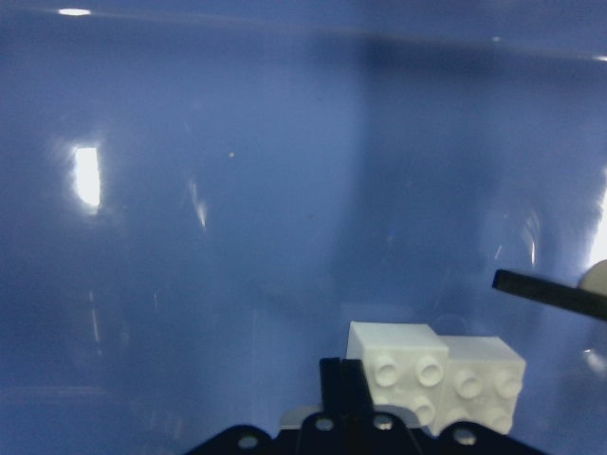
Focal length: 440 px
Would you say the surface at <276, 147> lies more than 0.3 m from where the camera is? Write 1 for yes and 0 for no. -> 0
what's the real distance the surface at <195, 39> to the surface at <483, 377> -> around 0.154 m
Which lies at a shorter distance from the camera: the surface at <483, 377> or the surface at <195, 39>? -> the surface at <195, 39>
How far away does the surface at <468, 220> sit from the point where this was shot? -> around 0.169 m
